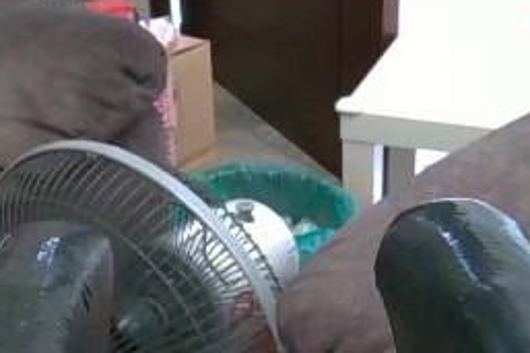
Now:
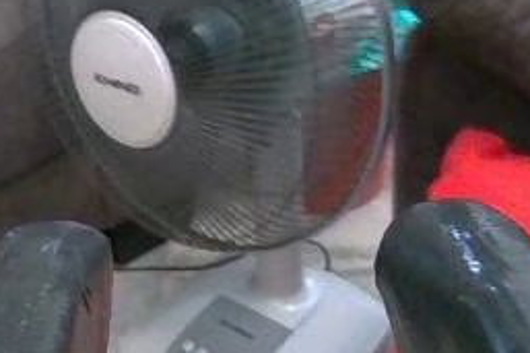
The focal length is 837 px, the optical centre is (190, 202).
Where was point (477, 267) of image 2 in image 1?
on the gripper
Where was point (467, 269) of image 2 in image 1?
on the gripper
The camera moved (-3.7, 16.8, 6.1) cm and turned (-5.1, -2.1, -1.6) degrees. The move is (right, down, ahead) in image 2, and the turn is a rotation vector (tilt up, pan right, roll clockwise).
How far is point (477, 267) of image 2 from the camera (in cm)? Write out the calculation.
Match in image 1: it moves with the camera, so can't triangulate
Depth by eye ≈ 8.2 cm
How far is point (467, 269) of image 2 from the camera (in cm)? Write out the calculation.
Match in image 1: it moves with the camera, so can't triangulate
Depth by eye ≈ 8.3 cm
